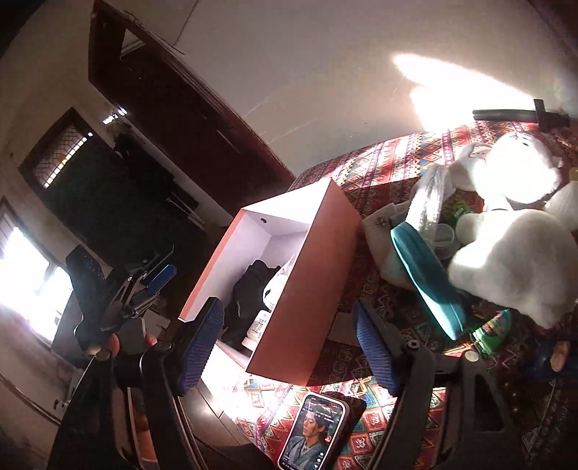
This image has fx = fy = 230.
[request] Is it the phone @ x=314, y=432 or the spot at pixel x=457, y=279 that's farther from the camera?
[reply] the phone @ x=314, y=432
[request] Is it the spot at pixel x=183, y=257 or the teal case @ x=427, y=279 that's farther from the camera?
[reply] the spot at pixel x=183, y=257
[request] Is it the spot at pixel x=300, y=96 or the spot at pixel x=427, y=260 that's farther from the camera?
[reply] the spot at pixel x=300, y=96
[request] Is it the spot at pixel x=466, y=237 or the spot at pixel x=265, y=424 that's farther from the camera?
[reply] the spot at pixel x=265, y=424
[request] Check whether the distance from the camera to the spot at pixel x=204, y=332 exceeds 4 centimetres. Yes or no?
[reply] yes
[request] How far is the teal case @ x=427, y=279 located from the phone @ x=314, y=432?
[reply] 24.8 centimetres
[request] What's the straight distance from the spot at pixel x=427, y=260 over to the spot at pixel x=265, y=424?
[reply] 34.3 centimetres
